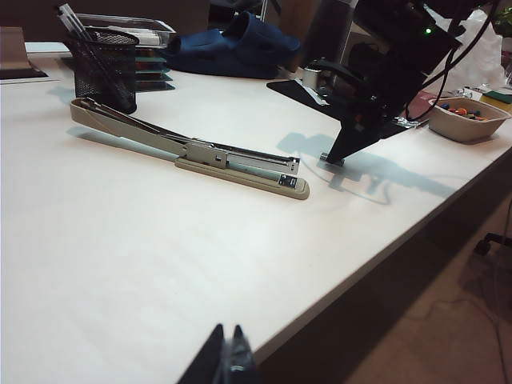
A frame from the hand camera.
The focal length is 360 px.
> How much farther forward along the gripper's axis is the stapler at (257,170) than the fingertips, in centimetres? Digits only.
32.5
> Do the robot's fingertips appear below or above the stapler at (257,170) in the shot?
below
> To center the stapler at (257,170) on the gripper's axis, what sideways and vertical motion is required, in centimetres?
left 0.1, then down 10.5
